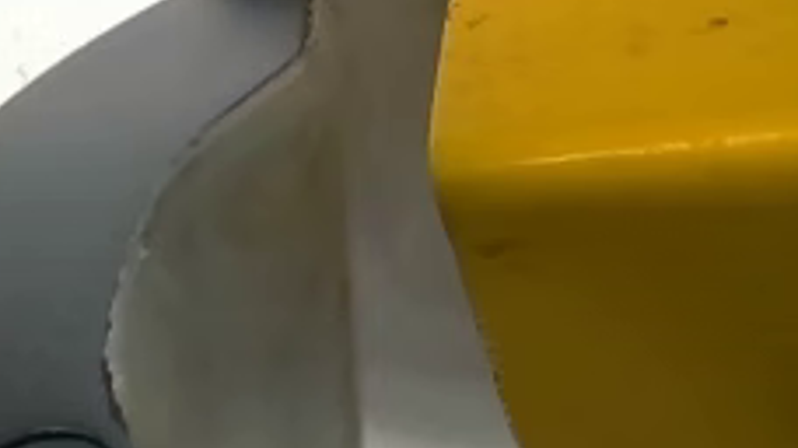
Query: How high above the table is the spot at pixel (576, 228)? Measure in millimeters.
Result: 40mm
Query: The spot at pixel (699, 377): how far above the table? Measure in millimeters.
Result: 41mm
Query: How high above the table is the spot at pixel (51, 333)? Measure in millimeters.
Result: 58mm
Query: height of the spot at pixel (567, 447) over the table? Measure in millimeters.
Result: 41mm
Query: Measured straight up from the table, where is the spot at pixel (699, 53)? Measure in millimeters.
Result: 30mm
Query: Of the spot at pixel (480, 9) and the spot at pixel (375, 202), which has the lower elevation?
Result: the spot at pixel (375, 202)
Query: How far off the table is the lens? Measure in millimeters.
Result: 106mm
